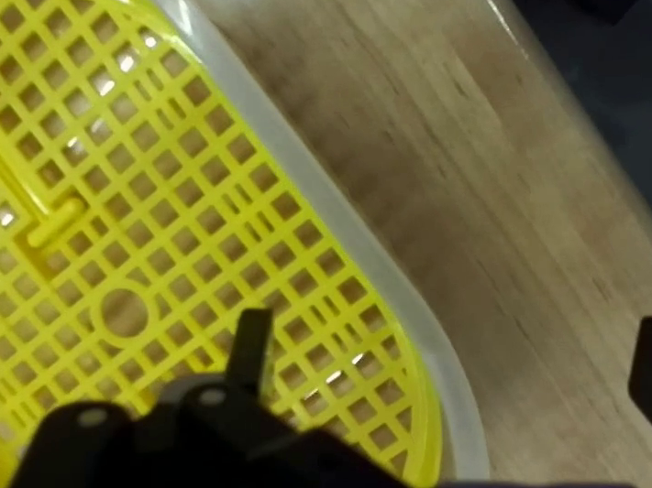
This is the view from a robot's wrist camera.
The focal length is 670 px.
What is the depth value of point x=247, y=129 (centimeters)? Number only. 20.3
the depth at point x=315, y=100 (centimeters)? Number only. 21.7
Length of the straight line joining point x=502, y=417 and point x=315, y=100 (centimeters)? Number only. 12.2
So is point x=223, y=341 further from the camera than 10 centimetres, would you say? Yes.
